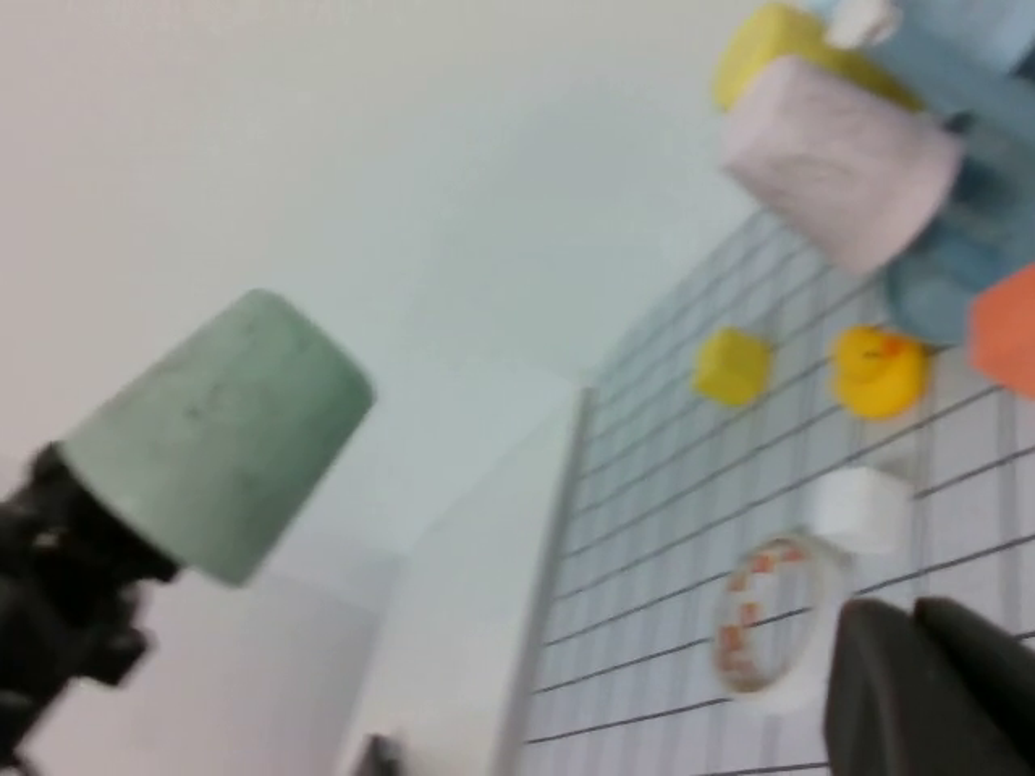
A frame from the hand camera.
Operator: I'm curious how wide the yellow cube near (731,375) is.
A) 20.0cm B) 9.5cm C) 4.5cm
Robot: C
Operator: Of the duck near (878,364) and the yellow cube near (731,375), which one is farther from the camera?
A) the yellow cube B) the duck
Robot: A
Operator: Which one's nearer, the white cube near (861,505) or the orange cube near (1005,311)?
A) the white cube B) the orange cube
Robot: B
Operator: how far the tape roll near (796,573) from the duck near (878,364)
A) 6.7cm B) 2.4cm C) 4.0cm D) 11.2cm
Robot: D
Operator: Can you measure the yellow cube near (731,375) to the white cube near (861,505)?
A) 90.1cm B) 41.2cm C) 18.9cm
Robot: C
